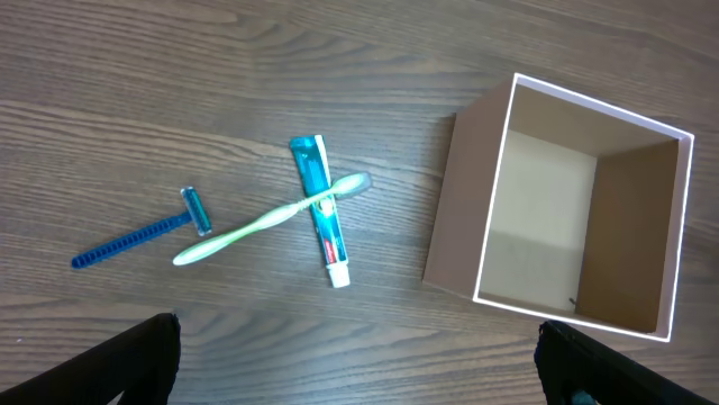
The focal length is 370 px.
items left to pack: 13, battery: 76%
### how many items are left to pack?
There are 13 items left to pack.

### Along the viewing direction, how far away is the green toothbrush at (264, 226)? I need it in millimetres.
334 mm

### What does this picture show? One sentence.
It shows a few toiletries lying on a wooden surface next to an open box, seen from above between two dark gripper fingers.

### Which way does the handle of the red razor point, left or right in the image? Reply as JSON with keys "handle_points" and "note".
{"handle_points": "left", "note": "the razor is blue, not red"}

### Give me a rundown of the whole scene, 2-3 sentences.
A blue razor, a light green toothbrush and a teal toothpaste tube lie on a wood-grain surface, with the toothbrush resting across the tube. To the right is an open, empty-looking box with a pale rim. Dark gripper fingers show at the bottom left and bottom right.

